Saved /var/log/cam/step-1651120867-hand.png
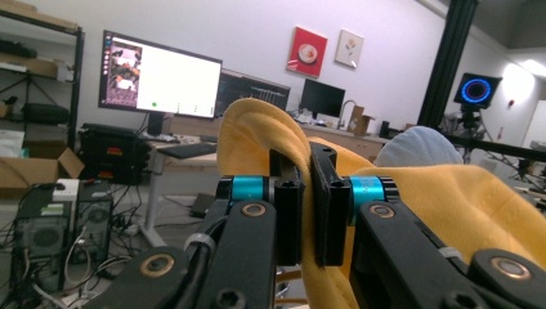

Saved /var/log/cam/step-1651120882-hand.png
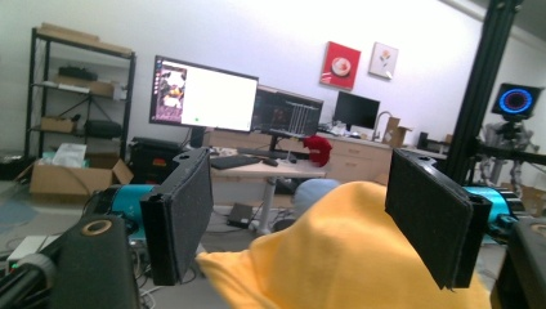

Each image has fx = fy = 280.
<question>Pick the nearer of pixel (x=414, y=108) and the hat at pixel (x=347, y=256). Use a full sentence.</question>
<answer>Depth-wise, of pixel (x=414, y=108) and the hat at pixel (x=347, y=256), the nearer is the hat at pixel (x=347, y=256).</answer>
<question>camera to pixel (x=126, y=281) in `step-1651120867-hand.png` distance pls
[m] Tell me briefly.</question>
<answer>From the lens, pixel (x=126, y=281) in `step-1651120867-hand.png` is about 0.05 m away.</answer>
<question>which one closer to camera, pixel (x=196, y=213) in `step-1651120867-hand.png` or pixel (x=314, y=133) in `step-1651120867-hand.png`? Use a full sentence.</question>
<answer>Measured from the camera, the closer of pixel (x=196, y=213) in `step-1651120867-hand.png` and pixel (x=314, y=133) in `step-1651120867-hand.png` is pixel (x=196, y=213) in `step-1651120867-hand.png`.</answer>
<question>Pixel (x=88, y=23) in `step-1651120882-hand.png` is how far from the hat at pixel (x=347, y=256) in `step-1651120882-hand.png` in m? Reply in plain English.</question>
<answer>Straight-line distance, the hat at pixel (x=347, y=256) in `step-1651120882-hand.png` to pixel (x=88, y=23) in `step-1651120882-hand.png`: 3.15 m.</answer>
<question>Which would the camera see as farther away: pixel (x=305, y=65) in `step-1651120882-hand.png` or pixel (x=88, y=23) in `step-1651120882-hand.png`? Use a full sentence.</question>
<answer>Looking at pixel (x=305, y=65) in `step-1651120882-hand.png` and pixel (x=88, y=23) in `step-1651120882-hand.png`, the one further back is pixel (x=305, y=65) in `step-1651120882-hand.png`.</answer>
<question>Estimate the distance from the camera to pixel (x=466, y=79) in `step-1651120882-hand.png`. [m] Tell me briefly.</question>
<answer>Pixel (x=466, y=79) in `step-1651120882-hand.png` is at a depth of 4.23 m.</answer>
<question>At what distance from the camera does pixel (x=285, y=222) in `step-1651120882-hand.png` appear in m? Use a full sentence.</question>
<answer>In camera coordinates, pixel (x=285, y=222) in `step-1651120882-hand.png` has a depth of 1.45 m.</answer>
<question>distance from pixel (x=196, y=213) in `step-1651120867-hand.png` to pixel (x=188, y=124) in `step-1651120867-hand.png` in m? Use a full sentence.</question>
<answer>The straight-line distance between pixel (x=196, y=213) in `step-1651120867-hand.png` and pixel (x=188, y=124) in `step-1651120867-hand.png` is 0.75 m.</answer>
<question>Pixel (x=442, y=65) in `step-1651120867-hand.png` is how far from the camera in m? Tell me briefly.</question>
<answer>The depth at pixel (x=442, y=65) in `step-1651120867-hand.png` is 1.31 m.</answer>
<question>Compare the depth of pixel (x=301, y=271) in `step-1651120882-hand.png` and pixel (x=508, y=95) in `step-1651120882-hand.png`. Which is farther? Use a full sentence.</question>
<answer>Of the two, pixel (x=301, y=271) in `step-1651120882-hand.png` and pixel (x=508, y=95) in `step-1651120882-hand.png`, the farther is pixel (x=508, y=95) in `step-1651120882-hand.png`.</answer>
